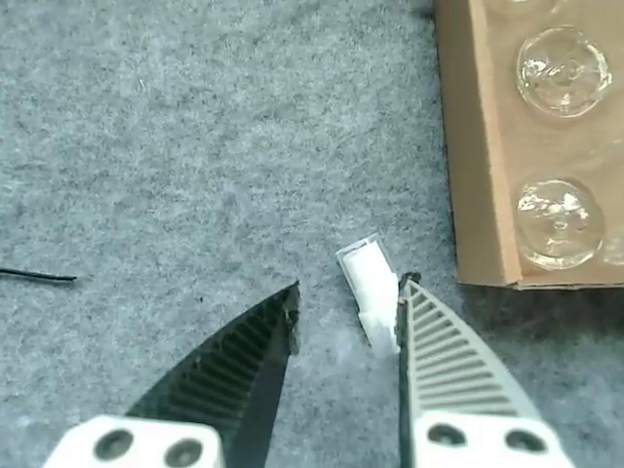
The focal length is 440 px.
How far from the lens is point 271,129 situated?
0.574ft

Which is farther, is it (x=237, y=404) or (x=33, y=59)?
(x=33, y=59)

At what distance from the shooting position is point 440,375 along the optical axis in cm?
9.3

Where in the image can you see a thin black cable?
[35,276]

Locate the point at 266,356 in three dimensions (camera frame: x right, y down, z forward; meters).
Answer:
(-0.011, 0.030, 0.108)

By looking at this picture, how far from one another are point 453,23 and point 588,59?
2.54 inches

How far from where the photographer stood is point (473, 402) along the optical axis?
8.4 cm

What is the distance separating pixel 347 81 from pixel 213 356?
0.401ft

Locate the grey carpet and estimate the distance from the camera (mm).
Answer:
(195, 137), 175 mm

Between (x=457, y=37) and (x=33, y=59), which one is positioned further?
(x=33, y=59)

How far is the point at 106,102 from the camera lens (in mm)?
176

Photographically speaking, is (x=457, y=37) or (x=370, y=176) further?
(x=370, y=176)

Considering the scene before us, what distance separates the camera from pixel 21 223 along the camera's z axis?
172 millimetres

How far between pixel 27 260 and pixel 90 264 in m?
0.02

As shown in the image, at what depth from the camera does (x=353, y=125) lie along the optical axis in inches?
6.90

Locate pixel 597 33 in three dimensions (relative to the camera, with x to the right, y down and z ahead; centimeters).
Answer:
(11.5, -8.1, 17.7)

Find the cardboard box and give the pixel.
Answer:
[478,147]

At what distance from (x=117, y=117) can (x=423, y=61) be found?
0.12 meters

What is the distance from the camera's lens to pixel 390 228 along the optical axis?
17.2 cm

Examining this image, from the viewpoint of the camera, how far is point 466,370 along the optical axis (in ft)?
0.30
